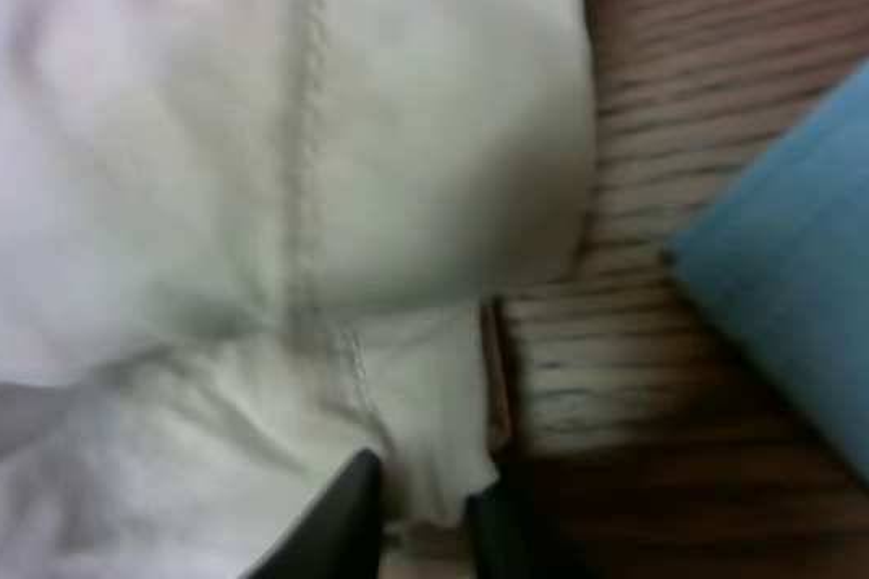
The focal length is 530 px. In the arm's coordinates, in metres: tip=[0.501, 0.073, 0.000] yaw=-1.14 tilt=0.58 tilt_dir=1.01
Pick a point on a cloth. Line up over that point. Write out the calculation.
Cloth: pixel (813, 269)
Going straight down, the gripper lands at: (428, 475)
Error right in the picture ≈ 0.060 m
Error up in the picture ≈ 0.037 m
Picture right, in the arm's axes = (cos(yaw), sin(yaw)) = (cos(-1.14), sin(-1.14)) = (0.418, -0.909)
Picture up, in the arm's axes = (-sin(yaw), cos(yaw)) = (0.909, 0.418)
Move = error right * picture right + error up * picture up = 0.060 * (0.418, -0.909) + 0.037 * (0.909, 0.418) = (0.059, -0.039) m
Goal = tip + move = (0.501, 0.073) + (0.059, -0.039) = (0.560, 0.034) m
Distance to move = sqrt(0.059^2 + (-0.039)^2) = 0.071 m
Lined up already (within 0.02 m)? 0.071 >= 0.02, so no
